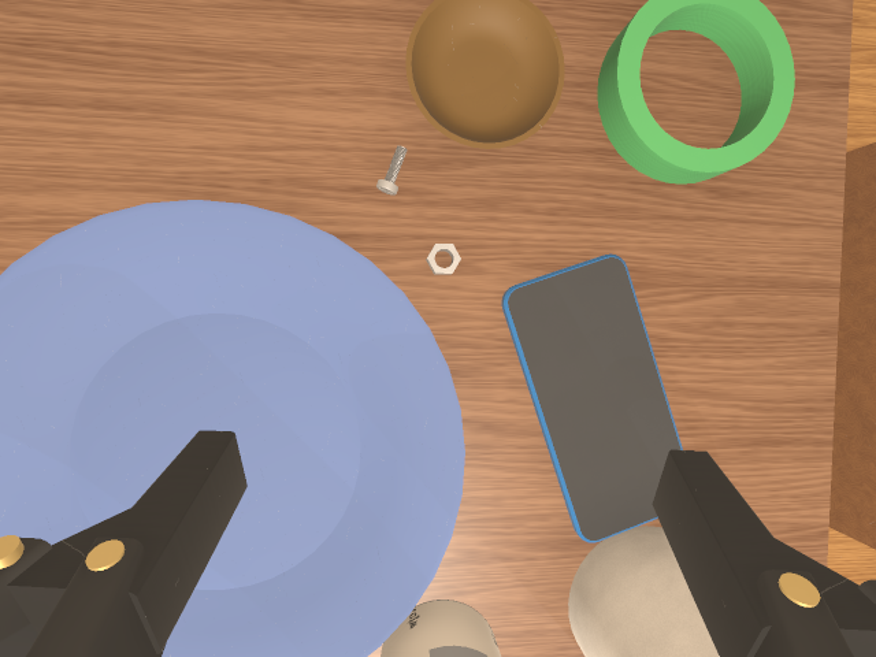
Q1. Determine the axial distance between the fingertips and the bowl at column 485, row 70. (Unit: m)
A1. approx. 0.229 m

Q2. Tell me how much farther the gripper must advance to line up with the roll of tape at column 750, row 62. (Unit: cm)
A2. approx. 24.7 cm

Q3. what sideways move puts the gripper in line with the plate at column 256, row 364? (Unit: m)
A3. left by 0.104 m

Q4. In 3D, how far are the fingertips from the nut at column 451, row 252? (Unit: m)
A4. approx. 0.180 m

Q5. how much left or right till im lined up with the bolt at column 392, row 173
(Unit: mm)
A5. left by 35 mm

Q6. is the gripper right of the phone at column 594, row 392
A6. nope

